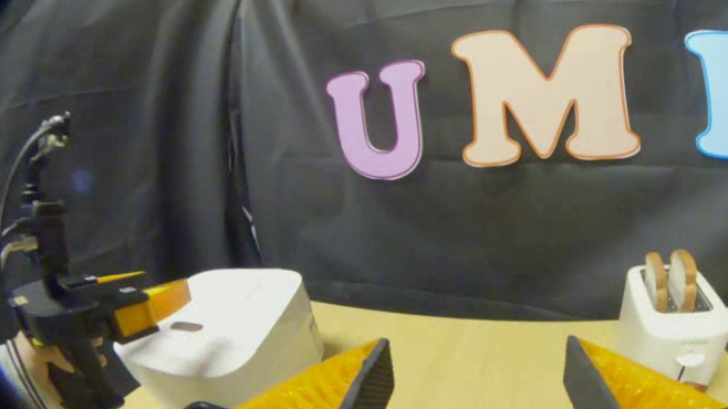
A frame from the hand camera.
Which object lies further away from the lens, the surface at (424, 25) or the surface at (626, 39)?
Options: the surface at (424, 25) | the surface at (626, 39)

the surface at (424, 25)

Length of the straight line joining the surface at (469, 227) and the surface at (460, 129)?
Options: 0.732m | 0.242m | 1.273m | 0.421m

0.242m

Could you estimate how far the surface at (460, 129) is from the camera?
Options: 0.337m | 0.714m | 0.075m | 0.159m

0.714m

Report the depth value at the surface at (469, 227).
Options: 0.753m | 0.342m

0.753m

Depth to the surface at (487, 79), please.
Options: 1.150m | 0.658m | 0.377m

0.658m

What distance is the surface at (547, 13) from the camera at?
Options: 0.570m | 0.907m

0.570m

